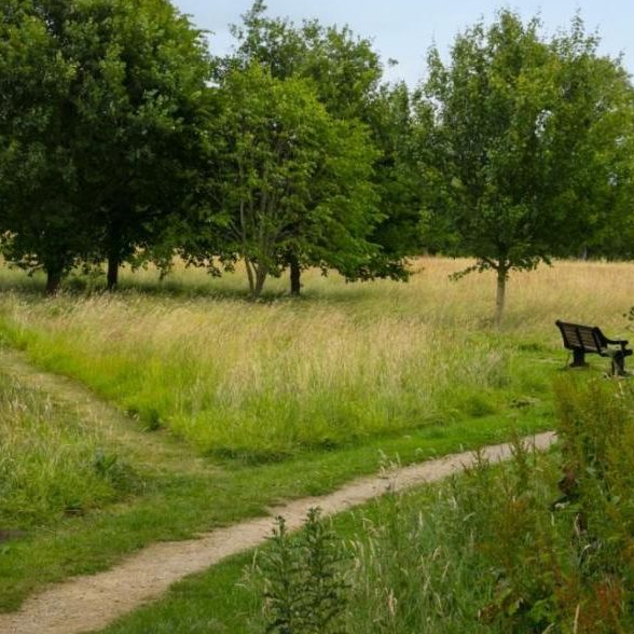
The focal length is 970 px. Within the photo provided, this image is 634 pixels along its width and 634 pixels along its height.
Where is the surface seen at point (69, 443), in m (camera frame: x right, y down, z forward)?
(-2.56, 1.31, 10.11)

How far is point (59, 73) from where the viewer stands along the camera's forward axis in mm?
22128

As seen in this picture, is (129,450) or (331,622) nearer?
(331,622)

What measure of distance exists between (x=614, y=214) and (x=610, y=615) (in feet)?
74.1

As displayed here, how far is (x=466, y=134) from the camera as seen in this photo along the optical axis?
22.5m

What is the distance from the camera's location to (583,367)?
1676 cm

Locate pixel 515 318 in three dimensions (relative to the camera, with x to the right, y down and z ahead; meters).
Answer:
(4.99, 0.04, 24.26)

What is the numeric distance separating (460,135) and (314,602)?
61.7 feet

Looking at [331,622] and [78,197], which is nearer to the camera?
[331,622]

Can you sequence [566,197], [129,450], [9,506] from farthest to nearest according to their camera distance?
[566,197], [129,450], [9,506]

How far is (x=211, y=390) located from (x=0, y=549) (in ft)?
17.4

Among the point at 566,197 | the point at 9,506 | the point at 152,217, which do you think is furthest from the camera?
the point at 152,217

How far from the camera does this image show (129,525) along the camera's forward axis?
8.55 metres

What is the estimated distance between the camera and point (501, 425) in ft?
40.9

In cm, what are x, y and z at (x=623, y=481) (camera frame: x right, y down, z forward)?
(177, 95, 563)

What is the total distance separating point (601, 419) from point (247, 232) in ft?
61.9

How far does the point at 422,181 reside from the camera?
918 inches

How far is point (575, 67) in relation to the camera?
24119mm

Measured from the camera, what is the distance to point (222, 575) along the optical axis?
7.23 m

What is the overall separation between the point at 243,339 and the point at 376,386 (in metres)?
2.93

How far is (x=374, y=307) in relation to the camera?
24.6m

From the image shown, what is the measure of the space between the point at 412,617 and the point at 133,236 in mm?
21922

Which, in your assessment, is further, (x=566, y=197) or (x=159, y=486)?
(x=566, y=197)
